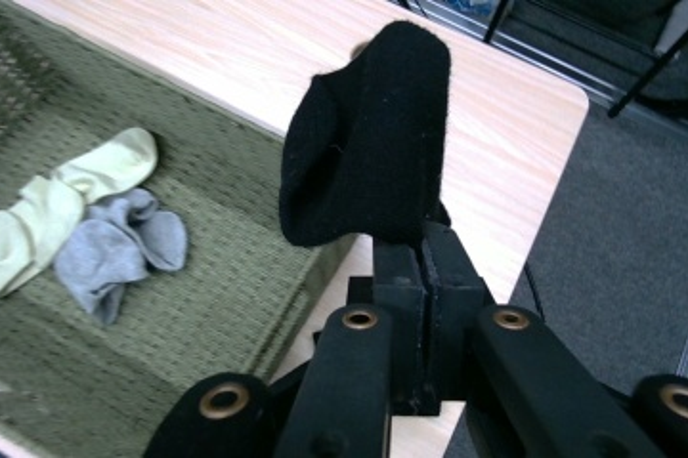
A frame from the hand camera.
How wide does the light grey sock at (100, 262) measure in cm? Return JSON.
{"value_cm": 6.4}
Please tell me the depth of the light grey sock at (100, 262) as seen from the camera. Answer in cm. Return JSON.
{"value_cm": 37.3}
